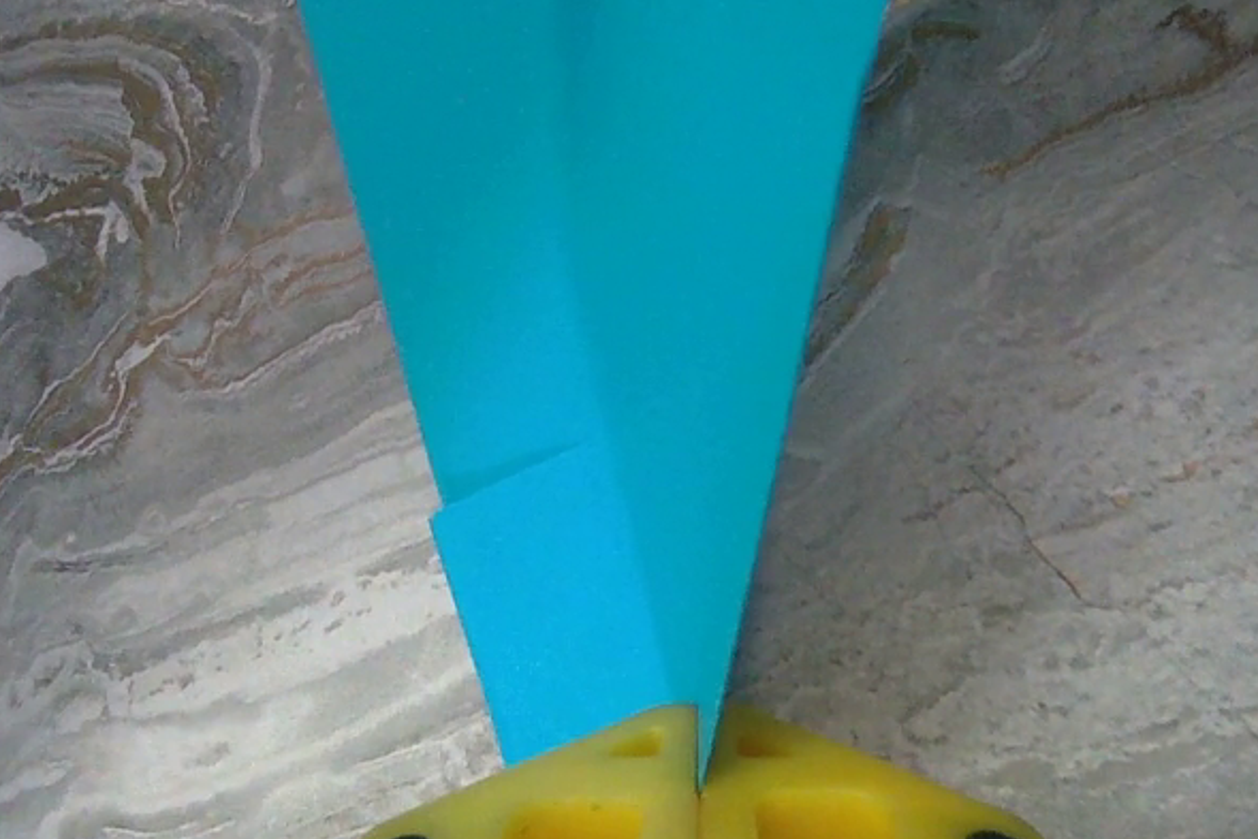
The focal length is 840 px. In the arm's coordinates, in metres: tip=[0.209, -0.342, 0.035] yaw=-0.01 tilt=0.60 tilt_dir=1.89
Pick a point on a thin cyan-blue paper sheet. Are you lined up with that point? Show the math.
Thin cyan-blue paper sheet: at (599, 387)
Going straight down, the gripper lands at: (724, 717)
Gap right in the picture ≈ -0.015 m
Gap up in the picture ≈ 0.044 m
Picture right, in the arm's axes = (cos(yaw), sin(yaw)) = (cos(-0.01), sin(-0.01)) = (1.000, -0.010)
Picture up, in the arm's axes = (-sin(yaw), cos(yaw)) = (0.010, 1.000)
Move = gap right × picture right + gap up × picture up = -0.015 × (1.000, -0.010) + 0.044 × (0.010, 1.000) = (-0.015, 0.044) m
Target = tip + move = (0.209, -0.342) + (-0.015, 0.044) = (0.194, -0.298) m
Length of the move = √((-0.015)² + 0.044²) = 0.046 m
Lined up (within 0.02 m)? 0.046 ≥ 0.02, so no
